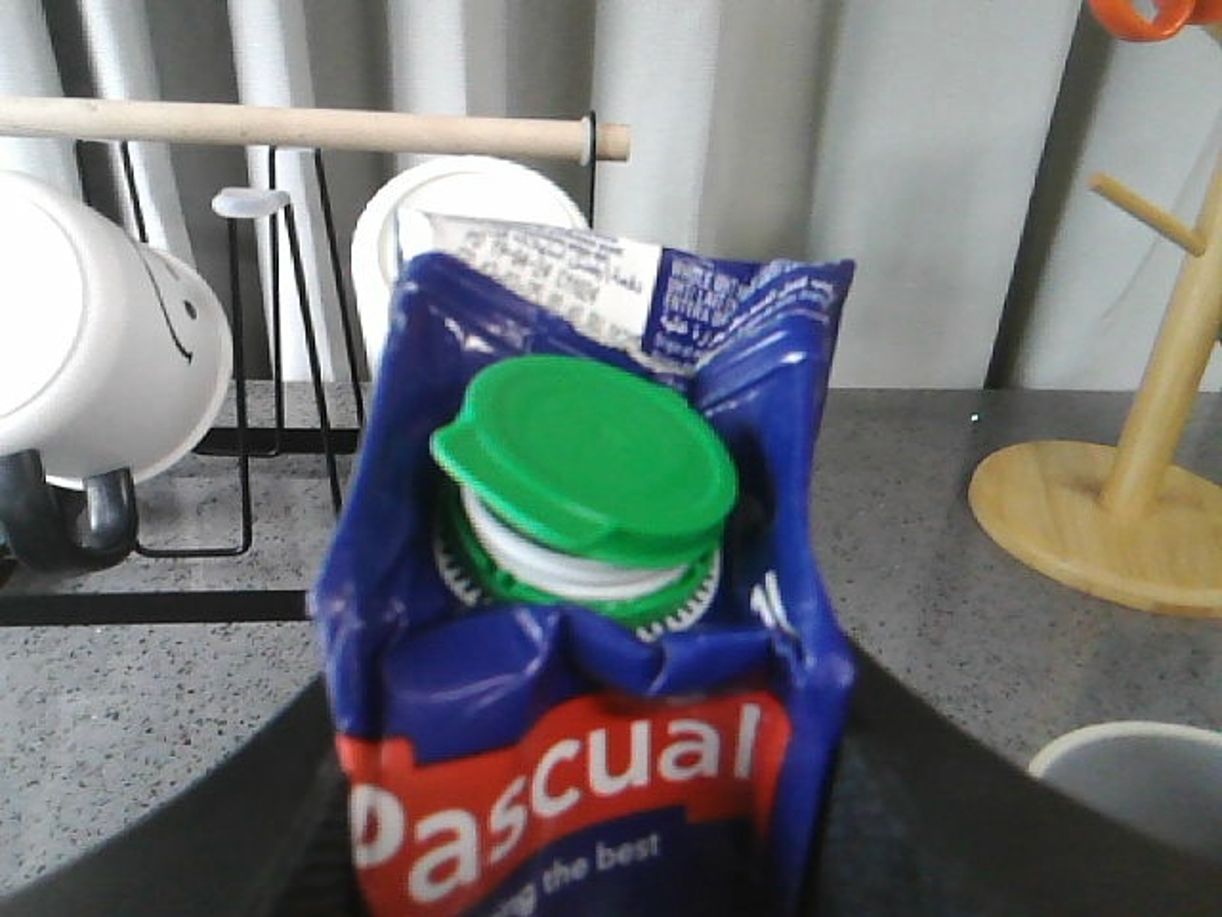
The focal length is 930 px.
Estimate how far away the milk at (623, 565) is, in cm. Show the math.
Actual span ≈ 4.3 cm
Endpoints: (323, 565), (816, 565)
Span in the image = 816 - 323 = 493 px
Depth = focal length * actual span / span in the image = 930 * 4.3 / 493 = 8.1 cm
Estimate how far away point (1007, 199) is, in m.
0.51
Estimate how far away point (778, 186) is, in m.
0.54
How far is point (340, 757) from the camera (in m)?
0.08
